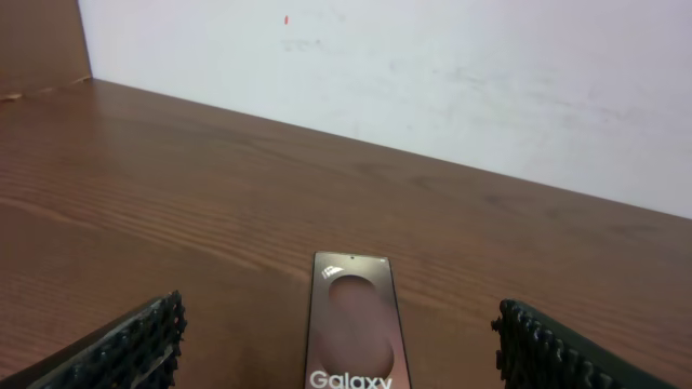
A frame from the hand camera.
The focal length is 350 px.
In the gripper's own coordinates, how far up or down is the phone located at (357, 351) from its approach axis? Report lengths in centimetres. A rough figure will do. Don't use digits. Fifteen centimetres down
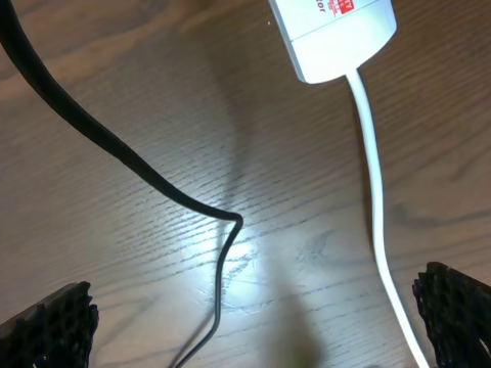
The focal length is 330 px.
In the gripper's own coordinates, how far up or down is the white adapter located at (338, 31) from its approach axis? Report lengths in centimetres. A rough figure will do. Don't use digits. Seven centimetres up
